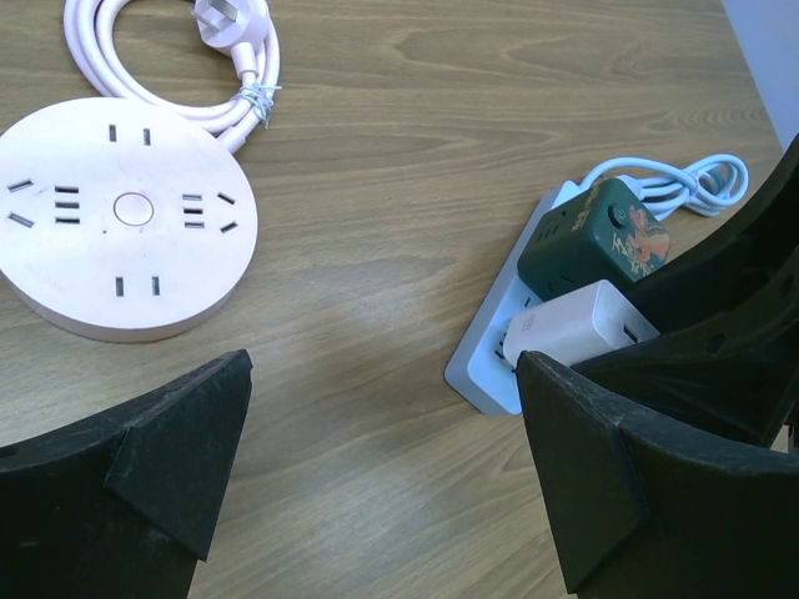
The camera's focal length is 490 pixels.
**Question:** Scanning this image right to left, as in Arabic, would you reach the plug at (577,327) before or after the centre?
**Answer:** before

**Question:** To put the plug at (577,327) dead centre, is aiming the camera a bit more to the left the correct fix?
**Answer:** no

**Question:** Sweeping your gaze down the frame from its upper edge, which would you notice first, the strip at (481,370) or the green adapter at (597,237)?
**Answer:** the green adapter

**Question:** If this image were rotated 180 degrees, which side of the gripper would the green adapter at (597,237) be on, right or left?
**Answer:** left

